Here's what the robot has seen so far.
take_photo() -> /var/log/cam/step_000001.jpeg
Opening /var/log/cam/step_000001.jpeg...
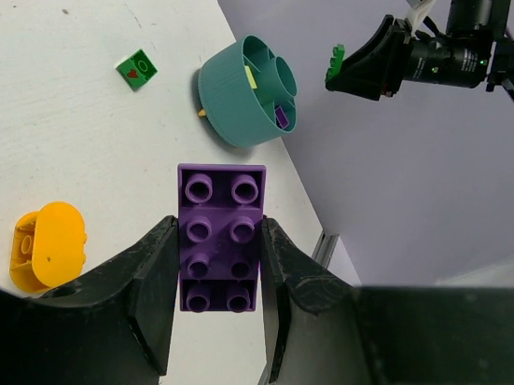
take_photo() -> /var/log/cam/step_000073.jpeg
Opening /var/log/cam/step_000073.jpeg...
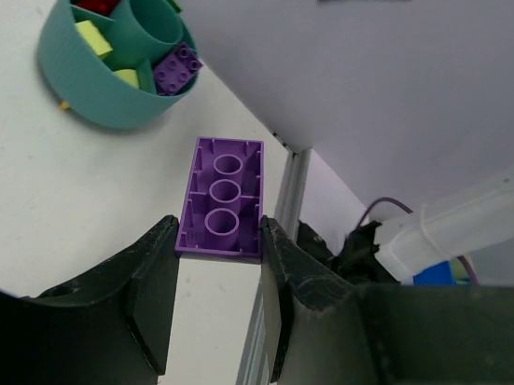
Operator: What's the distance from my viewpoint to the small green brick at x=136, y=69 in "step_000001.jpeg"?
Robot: 39.5 cm
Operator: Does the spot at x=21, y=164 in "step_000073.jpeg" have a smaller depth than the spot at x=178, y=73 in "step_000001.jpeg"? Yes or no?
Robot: Yes
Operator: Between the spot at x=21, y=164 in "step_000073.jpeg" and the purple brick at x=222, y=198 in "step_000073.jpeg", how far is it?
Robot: 25.3 cm
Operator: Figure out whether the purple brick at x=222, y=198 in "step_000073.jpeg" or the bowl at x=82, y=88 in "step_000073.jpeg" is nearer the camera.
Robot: The purple brick
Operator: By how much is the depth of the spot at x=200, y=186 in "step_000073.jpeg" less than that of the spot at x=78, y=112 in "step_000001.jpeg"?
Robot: 17.2 cm
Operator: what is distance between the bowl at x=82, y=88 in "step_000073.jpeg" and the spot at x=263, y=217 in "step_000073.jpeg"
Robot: 26.8 cm
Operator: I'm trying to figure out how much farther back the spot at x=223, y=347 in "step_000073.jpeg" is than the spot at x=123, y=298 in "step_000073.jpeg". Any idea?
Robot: 34.9 cm
